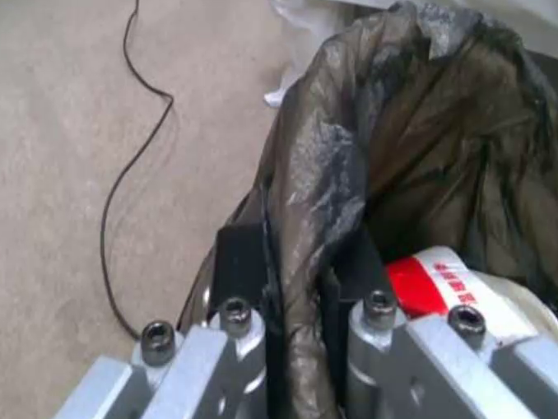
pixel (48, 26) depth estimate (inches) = 46.3
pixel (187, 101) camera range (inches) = 37.1
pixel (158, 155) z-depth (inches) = 33.0
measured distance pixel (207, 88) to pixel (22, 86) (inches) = 19.8
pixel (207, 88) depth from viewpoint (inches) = 38.1
